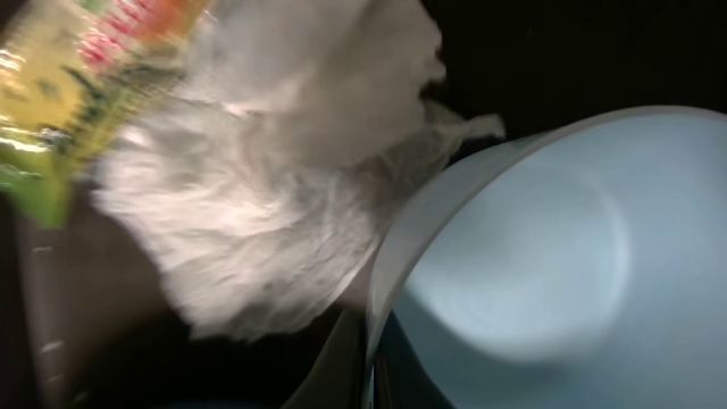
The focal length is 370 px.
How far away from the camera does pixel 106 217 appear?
0.137 m

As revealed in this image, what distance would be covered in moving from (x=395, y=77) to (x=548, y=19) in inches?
2.36

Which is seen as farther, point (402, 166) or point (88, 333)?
point (88, 333)

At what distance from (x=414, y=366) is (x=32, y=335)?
170mm

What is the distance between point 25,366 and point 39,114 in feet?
0.366

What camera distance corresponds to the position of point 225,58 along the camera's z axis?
9.9 centimetres

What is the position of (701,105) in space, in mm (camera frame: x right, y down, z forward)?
(117, -34, 125)

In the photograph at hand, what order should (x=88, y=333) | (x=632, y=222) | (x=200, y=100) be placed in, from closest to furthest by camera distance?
(x=200, y=100) → (x=632, y=222) → (x=88, y=333)

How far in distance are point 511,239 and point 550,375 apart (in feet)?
0.185

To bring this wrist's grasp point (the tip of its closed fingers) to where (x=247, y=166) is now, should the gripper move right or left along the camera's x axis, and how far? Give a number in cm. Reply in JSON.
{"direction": "left", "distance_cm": 3.4}

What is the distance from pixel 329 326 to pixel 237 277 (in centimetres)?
4.2

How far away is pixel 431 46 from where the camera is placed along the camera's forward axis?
0.104m

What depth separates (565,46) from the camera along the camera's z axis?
0.122m

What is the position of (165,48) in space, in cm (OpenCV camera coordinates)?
(-5.6, -4.4, 10.4)

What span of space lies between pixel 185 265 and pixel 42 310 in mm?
74

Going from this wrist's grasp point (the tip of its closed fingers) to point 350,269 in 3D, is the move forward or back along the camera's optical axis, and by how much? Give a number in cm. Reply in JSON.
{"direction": "forward", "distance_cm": 4.4}

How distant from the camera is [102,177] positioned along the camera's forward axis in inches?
4.50

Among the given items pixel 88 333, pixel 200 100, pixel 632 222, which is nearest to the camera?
pixel 200 100

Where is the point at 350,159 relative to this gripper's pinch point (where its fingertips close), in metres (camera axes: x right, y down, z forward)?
(-0.003, -0.048, 0.018)

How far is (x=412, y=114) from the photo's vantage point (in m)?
0.107

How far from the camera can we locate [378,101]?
0.105 metres

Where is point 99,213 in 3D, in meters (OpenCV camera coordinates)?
(-0.098, 0.004, 0.137)

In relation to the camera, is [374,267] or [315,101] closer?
[315,101]

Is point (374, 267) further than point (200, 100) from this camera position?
Yes

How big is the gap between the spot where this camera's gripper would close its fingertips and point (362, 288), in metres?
0.049

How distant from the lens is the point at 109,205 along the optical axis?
0.384 ft

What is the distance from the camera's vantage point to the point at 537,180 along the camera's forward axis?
12.7cm
